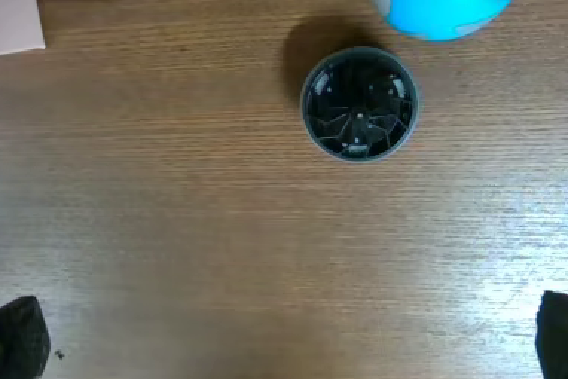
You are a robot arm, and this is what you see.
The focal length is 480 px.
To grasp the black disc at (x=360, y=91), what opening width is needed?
About 5.1 cm
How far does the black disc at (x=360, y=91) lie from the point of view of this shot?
About 20.9 cm
